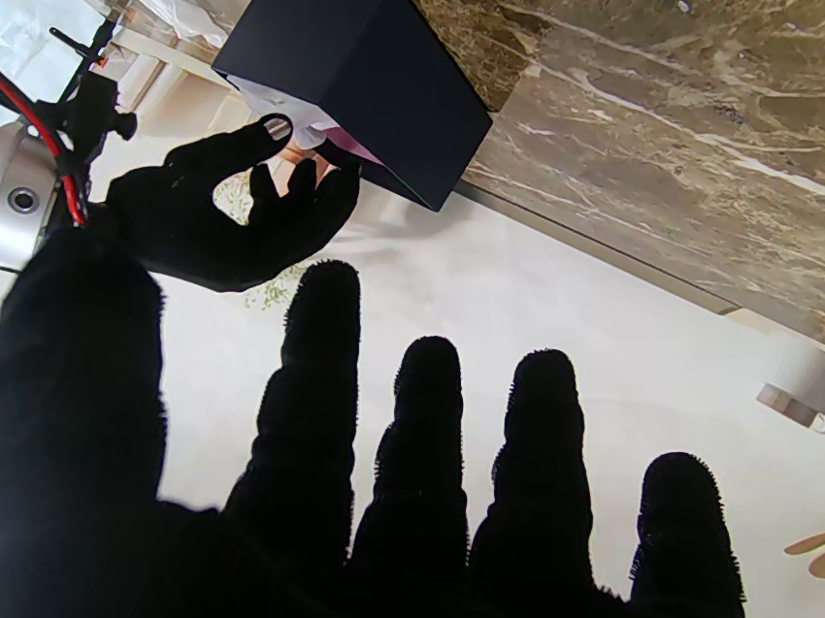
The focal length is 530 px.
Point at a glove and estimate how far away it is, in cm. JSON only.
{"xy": [160, 216], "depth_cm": 30.5}
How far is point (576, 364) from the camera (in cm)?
57.7
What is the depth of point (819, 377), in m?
0.482
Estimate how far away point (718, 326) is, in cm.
52.9
